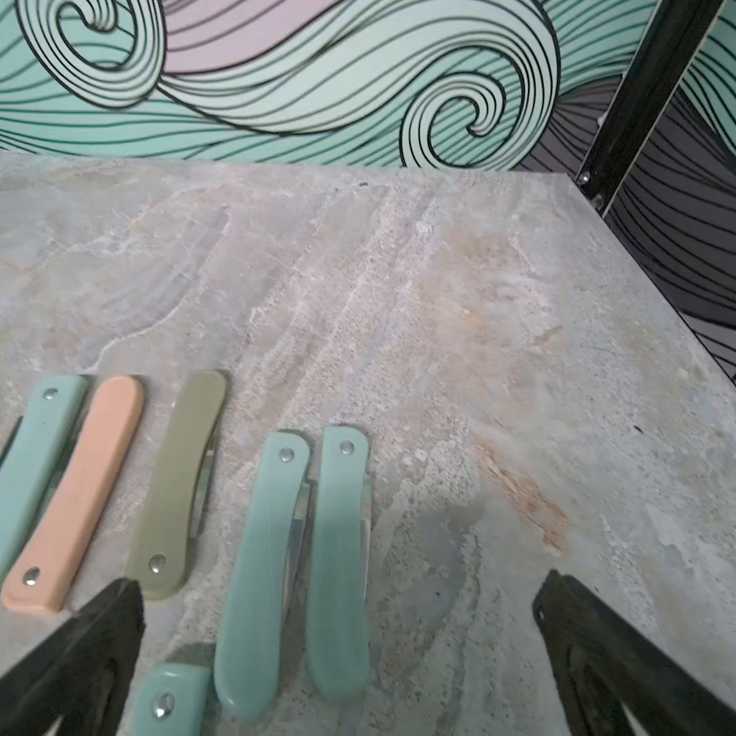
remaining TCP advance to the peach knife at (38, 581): 3.6 cm.
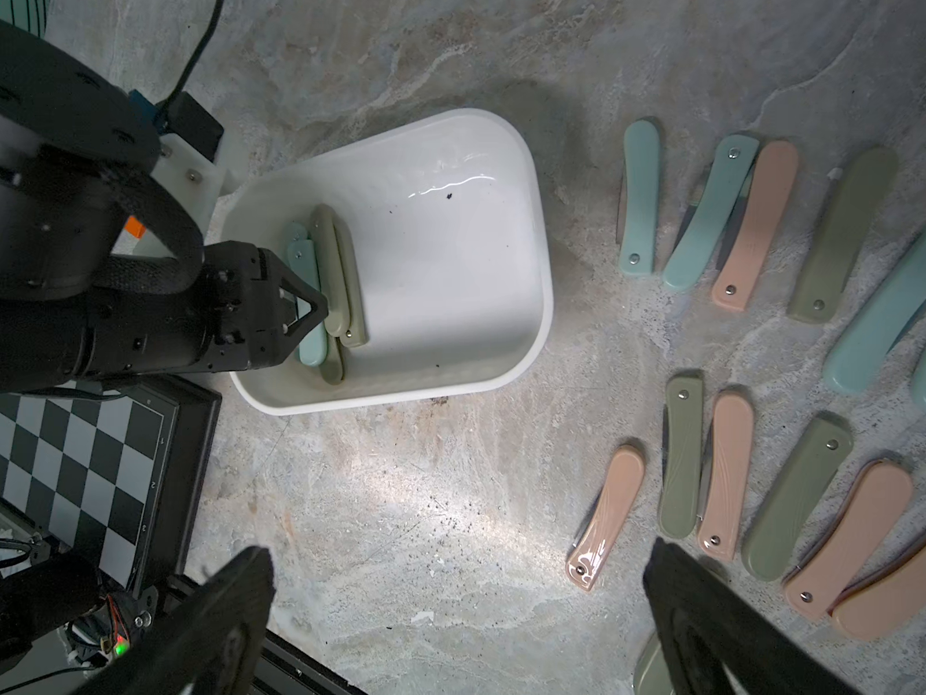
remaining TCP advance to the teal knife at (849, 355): 14.1 cm.
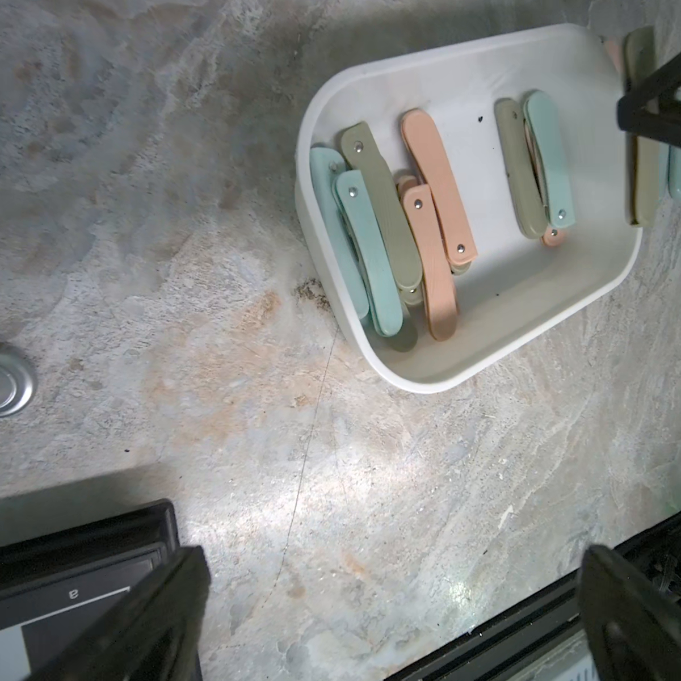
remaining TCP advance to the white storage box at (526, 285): 23.9 cm.
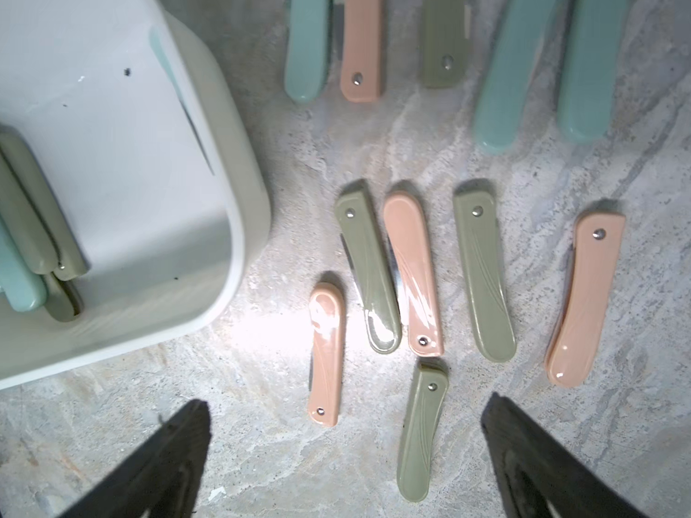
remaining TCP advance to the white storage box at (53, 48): 14.8 cm.
